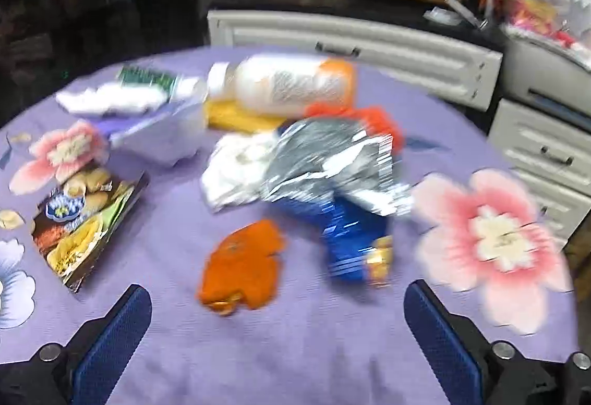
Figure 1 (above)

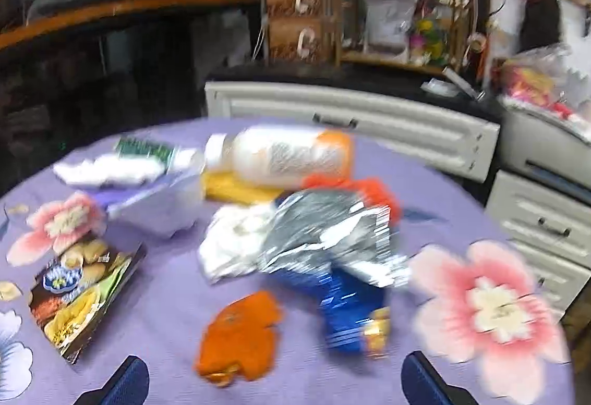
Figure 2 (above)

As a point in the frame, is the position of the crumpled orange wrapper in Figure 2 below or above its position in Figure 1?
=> below
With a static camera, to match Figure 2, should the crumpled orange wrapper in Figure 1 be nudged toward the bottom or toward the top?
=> toward the bottom
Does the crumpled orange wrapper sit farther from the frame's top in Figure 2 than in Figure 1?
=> yes
